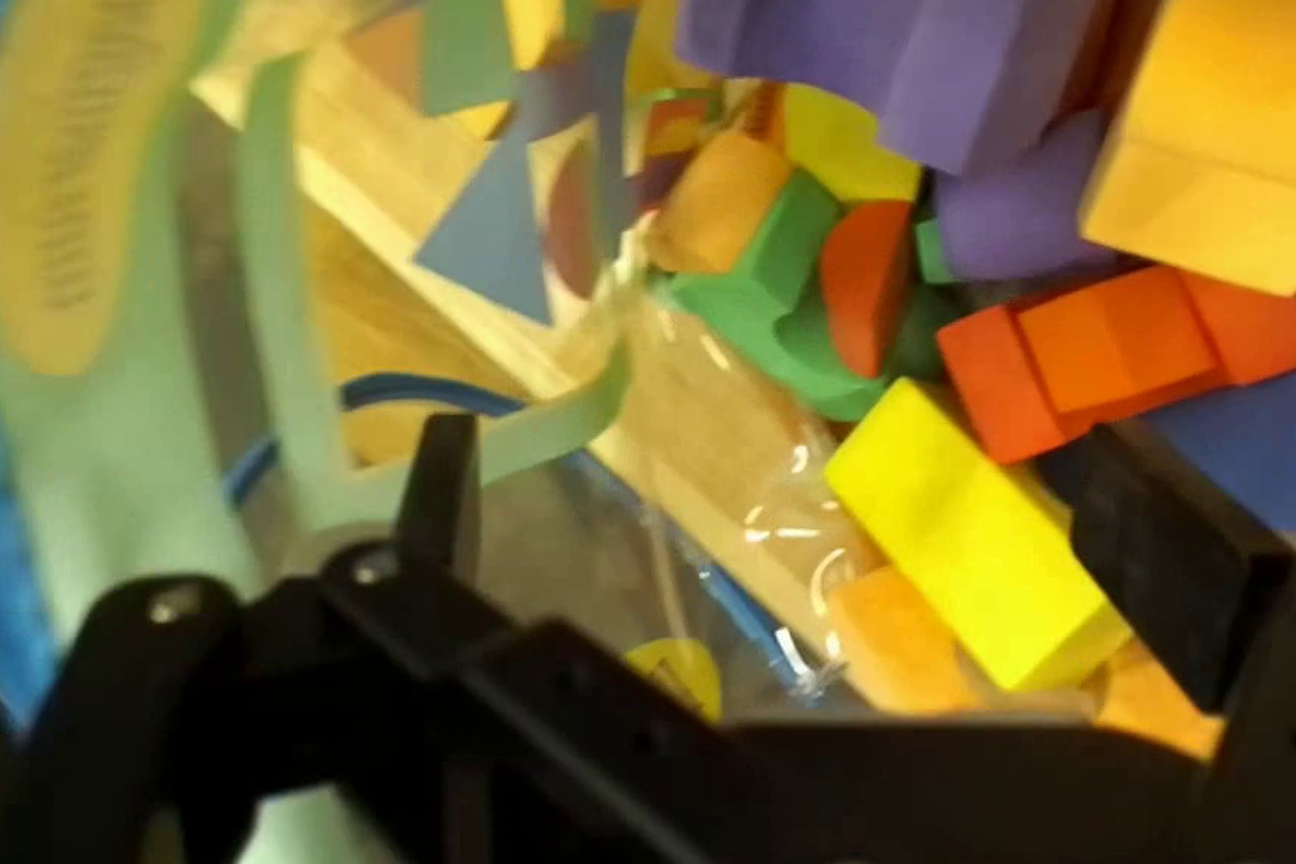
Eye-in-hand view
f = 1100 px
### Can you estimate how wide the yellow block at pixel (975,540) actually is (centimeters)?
Around 4.0 centimeters across.

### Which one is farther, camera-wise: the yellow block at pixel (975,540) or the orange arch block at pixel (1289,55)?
The yellow block is deeper.

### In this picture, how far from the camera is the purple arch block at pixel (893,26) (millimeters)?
Depth: 232 millimeters.

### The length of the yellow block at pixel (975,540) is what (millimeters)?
That's around 83 millimeters.

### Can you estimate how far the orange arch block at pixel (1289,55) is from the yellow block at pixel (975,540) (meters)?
Around 0.129 meters, point to point.

